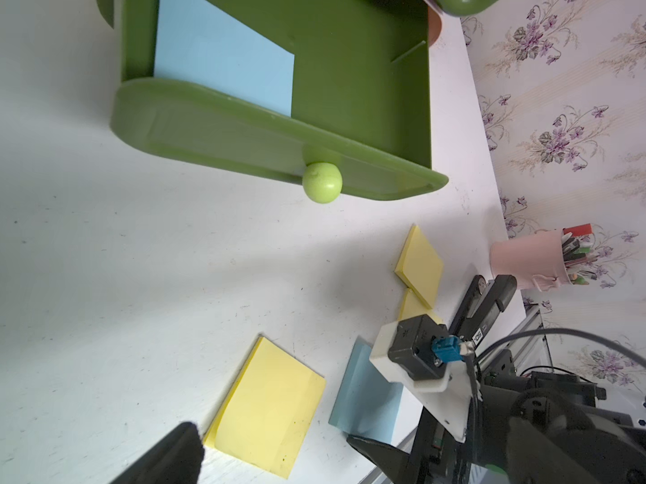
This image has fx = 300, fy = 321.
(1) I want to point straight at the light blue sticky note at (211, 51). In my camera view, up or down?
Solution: Up
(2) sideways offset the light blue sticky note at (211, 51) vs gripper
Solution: Left: 8.1 centimeters
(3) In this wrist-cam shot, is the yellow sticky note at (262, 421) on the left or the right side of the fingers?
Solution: Left
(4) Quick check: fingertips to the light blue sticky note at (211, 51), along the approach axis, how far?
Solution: ~13.2 centimeters
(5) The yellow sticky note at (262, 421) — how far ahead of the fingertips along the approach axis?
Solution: ~9.5 centimeters
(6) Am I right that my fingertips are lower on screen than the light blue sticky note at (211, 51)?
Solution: Yes
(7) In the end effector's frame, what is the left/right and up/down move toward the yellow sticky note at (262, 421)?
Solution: Left: 7.6 centimeters, down: 11.8 centimeters
